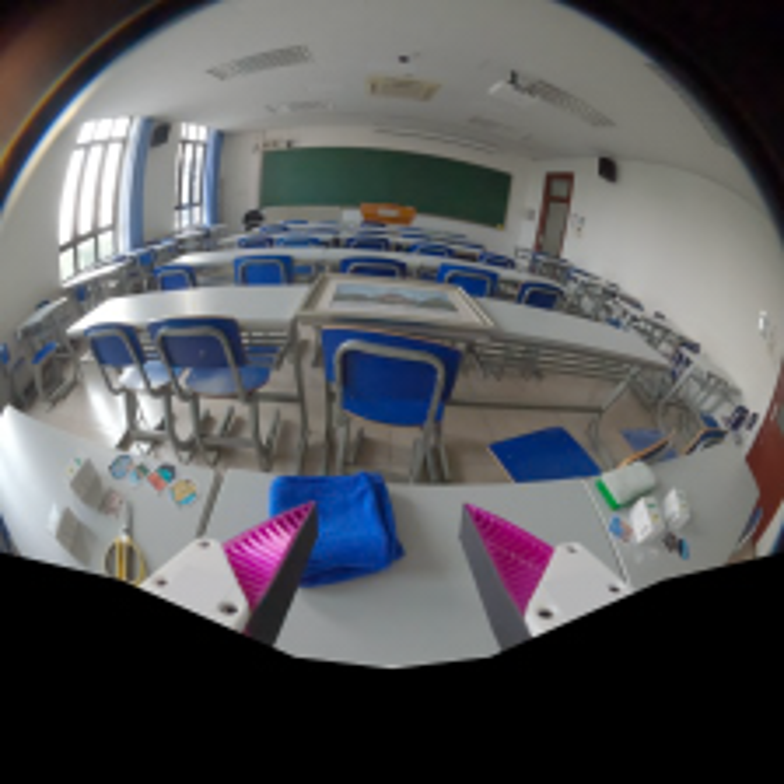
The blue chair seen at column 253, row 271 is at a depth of 64 inches.
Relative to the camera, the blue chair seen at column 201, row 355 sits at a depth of 34 inches.
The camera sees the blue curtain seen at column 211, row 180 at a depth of 163 inches.
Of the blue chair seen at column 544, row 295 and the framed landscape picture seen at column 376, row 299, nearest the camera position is the framed landscape picture.
